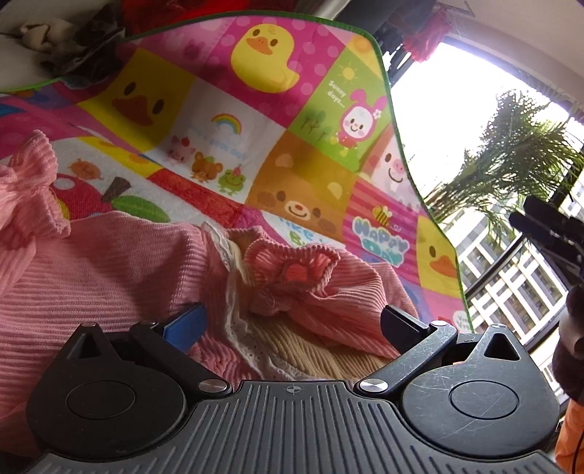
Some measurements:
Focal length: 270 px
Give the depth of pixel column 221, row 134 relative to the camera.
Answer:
Its depth is about 43.2 centimetres.
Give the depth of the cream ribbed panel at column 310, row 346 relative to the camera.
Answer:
Its depth is about 17.8 centimetres.
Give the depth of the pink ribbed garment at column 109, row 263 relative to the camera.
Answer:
Its depth is about 12.7 centimetres.
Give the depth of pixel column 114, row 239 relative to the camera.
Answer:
Its depth is about 13.1 centimetres.
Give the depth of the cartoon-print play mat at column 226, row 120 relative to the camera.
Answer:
Its depth is about 42.3 centimetres.
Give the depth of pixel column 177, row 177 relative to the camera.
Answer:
Its depth is about 26.0 centimetres.
